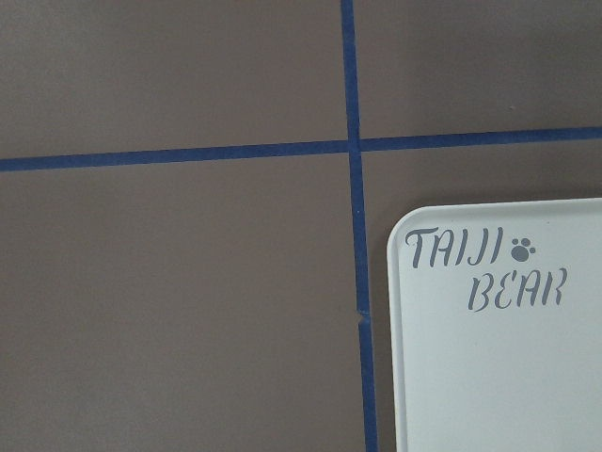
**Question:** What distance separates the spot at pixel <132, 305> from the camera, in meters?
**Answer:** 0.347

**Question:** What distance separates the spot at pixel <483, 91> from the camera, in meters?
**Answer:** 0.347

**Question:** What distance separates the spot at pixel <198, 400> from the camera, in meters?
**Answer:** 0.350

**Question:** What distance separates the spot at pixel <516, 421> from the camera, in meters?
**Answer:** 0.352

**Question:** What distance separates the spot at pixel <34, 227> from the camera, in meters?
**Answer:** 0.344

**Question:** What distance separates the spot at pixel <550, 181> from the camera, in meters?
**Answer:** 0.350

